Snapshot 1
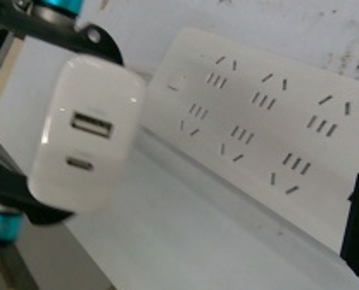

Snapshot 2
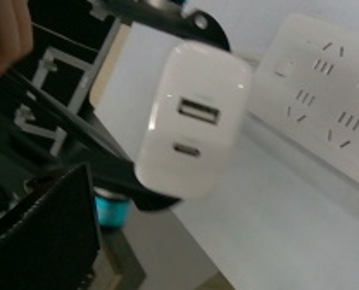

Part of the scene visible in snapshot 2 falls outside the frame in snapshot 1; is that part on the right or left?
left
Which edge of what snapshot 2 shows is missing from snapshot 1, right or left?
left
